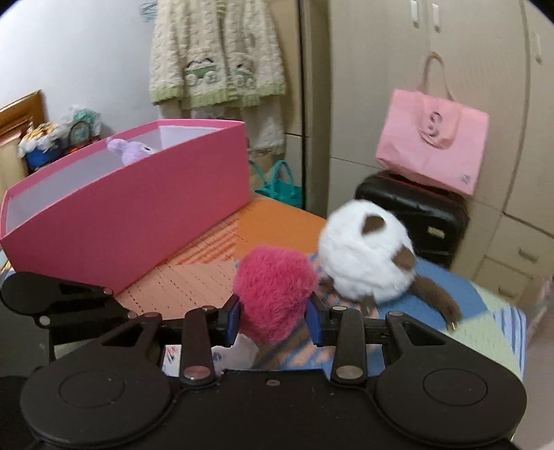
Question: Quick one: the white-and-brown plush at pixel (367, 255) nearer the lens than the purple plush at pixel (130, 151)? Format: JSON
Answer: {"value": true}

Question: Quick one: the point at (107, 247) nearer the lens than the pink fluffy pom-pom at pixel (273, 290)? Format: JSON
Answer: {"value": false}

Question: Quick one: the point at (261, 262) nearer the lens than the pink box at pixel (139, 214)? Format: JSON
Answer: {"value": true}

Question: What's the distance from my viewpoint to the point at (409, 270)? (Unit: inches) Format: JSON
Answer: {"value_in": 6.6}

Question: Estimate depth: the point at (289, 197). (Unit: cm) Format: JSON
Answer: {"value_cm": 111.1}

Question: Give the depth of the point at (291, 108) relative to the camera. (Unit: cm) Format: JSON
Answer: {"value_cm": 109.8}

